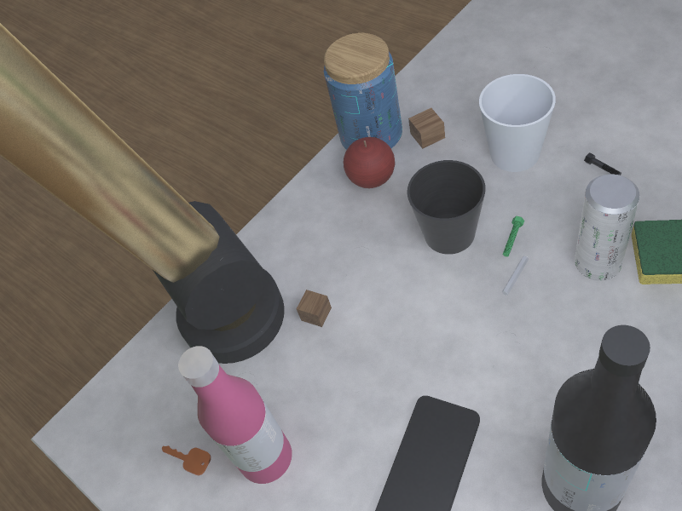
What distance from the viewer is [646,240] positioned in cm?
84.3

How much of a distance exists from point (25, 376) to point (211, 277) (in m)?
1.153

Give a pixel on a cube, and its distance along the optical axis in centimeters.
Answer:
[314,308], 86.5 centimeters

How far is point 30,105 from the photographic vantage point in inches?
21.10

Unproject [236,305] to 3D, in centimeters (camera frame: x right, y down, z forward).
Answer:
(-11.4, 5.4, 80.5)

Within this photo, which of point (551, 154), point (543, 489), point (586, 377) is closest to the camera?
point (586, 377)

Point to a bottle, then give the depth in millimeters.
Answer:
[236,418], 664 millimeters

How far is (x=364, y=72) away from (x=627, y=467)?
0.543 metres

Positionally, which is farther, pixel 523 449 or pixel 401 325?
pixel 401 325

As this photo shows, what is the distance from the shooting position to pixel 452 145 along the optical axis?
1009 millimetres

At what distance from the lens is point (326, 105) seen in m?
2.041

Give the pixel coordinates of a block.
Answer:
(426, 128)

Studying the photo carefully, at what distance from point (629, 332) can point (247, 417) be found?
0.345m

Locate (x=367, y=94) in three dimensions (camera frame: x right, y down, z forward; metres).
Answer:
(0.034, -0.201, 0.924)

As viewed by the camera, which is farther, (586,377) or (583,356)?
(583,356)

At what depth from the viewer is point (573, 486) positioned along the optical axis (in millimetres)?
633

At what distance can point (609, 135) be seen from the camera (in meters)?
0.973

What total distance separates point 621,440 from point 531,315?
0.305 metres

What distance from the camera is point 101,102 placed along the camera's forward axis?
221.0 cm

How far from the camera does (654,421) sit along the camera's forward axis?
56.4 centimetres
